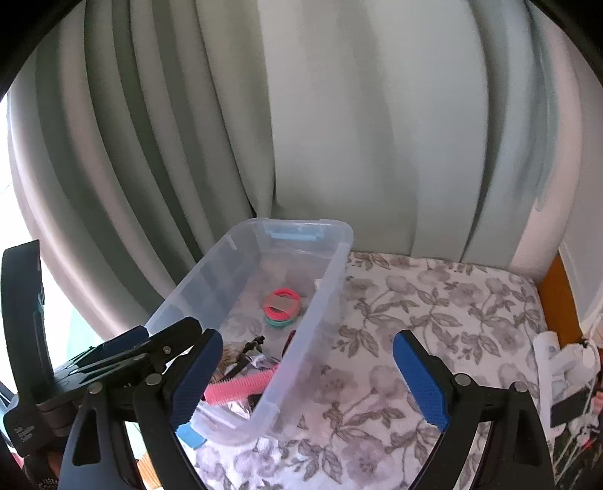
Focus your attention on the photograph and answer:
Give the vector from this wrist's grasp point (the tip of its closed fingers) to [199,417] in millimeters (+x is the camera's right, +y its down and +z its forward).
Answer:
(-88, 89, 20)

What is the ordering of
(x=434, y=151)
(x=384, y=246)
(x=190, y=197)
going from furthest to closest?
(x=384, y=246) → (x=190, y=197) → (x=434, y=151)

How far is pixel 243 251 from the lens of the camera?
39.1cm

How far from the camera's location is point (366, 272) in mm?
453

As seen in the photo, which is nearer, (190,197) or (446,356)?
(446,356)

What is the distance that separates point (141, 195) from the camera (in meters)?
0.287

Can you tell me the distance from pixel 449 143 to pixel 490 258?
25.9 centimetres

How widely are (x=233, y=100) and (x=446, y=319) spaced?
1.705 ft

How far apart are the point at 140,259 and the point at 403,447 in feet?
1.475

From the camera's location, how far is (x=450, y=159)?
0.258m

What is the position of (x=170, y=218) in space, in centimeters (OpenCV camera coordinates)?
(-22.5, -8.2, 34.3)

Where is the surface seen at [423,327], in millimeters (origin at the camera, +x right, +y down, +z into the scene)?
(193, 99, 332)

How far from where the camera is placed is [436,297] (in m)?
0.365

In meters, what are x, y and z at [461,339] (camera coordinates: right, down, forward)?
(0.250, 0.116, 0.294)

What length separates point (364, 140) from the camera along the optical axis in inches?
11.84

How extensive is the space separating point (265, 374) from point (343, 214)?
1.000 ft

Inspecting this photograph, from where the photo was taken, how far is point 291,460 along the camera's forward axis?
0.225 metres

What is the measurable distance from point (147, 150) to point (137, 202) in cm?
9.4

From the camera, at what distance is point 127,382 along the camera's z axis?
0.084m

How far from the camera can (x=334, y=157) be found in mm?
333

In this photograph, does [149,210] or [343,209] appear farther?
[343,209]

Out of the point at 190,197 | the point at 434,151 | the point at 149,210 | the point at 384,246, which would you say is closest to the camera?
the point at 434,151

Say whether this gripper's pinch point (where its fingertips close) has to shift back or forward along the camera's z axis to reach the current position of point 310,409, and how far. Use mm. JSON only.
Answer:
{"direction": "forward", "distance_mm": 149}

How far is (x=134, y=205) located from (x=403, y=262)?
49.5 centimetres

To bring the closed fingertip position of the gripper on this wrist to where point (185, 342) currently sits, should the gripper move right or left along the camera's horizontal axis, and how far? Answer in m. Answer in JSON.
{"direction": "left", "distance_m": 0.075}

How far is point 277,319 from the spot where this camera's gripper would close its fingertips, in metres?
0.275
